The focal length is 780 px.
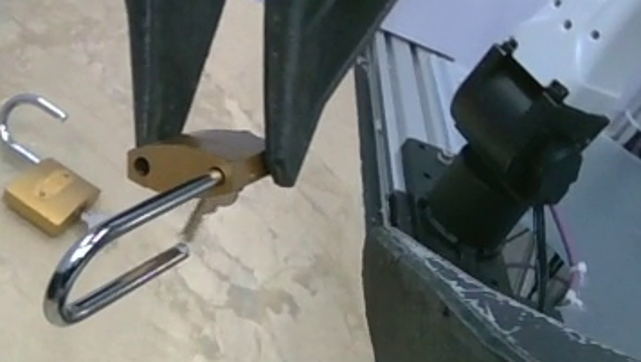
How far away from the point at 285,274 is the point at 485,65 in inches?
7.67

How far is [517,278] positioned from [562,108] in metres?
0.15

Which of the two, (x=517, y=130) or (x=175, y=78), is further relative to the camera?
(x=517, y=130)

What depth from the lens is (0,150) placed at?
468 millimetres

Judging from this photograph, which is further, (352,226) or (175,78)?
(352,226)

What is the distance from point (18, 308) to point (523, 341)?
0.35m

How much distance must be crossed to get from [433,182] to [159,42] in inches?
18.36

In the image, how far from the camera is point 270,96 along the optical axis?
0.628 feet

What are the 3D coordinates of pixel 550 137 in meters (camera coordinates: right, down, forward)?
(0.142, -0.029, 0.518)

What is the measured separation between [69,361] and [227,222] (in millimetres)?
161

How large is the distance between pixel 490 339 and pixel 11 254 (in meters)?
0.37

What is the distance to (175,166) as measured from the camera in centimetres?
18.7

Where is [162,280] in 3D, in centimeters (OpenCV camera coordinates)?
(-9.4, 5.8, 45.4)

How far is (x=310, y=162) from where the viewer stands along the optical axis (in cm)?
61.2

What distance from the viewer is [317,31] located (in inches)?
8.07

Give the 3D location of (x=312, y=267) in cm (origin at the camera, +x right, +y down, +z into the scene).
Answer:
(-0.8, 5.6, 52.5)

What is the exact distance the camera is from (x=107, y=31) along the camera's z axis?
0.62m

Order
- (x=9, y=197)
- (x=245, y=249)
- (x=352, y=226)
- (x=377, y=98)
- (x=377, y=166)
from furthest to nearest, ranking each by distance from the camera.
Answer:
(x=377, y=98), (x=377, y=166), (x=352, y=226), (x=245, y=249), (x=9, y=197)

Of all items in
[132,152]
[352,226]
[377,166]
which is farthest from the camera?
[377,166]

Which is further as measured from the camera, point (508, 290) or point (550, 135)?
point (508, 290)

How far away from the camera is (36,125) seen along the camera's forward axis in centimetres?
50.1

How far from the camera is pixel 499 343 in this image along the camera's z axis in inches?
3.67

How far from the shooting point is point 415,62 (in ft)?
2.70
